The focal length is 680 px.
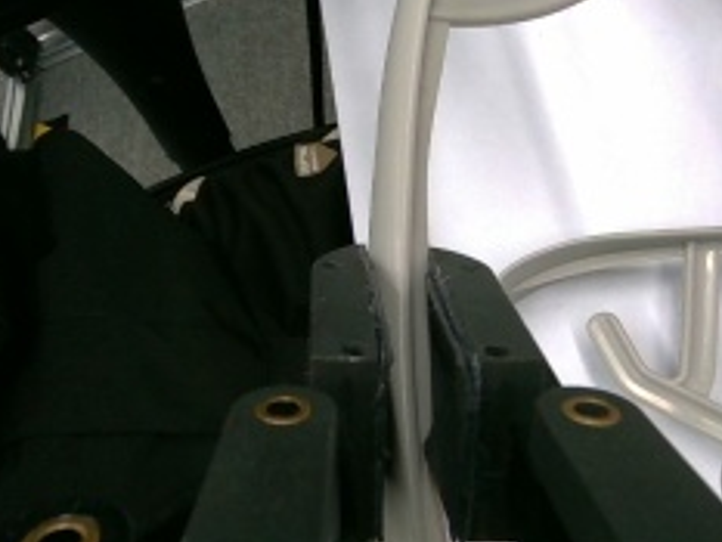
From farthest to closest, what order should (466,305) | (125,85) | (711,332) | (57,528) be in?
(125,85) → (711,332) → (466,305) → (57,528)

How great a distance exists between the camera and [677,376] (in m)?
0.216

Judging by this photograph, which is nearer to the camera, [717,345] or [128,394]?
[717,345]

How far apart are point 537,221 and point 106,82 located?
4.559 ft

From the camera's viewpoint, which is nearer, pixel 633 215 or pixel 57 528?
pixel 57 528

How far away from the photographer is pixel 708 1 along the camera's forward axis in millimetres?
273

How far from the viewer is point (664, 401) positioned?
208 mm

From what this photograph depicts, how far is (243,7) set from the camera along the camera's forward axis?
53.84 inches

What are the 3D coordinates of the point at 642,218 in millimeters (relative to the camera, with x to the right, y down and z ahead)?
(102, -19, 247)

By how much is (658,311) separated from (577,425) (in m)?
0.180

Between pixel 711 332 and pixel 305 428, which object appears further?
pixel 711 332

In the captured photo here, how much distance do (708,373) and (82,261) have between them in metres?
0.272

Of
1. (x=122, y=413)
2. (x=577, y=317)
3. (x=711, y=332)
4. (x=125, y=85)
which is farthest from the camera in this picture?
(x=125, y=85)

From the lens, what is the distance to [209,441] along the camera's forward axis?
0.949ft

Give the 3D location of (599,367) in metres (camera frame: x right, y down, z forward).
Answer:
(0.081, 0.033, 0.231)

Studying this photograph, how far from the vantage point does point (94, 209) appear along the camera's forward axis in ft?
1.148

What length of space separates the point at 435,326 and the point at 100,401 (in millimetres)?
230

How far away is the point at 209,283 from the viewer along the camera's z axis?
356mm

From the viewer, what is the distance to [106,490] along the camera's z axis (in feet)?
0.878

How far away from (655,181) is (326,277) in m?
0.187

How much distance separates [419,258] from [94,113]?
147.5 centimetres

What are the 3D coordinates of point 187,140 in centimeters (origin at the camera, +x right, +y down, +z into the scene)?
(-15.4, -11.5, 59.1)

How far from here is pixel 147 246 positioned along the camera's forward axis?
34.9cm
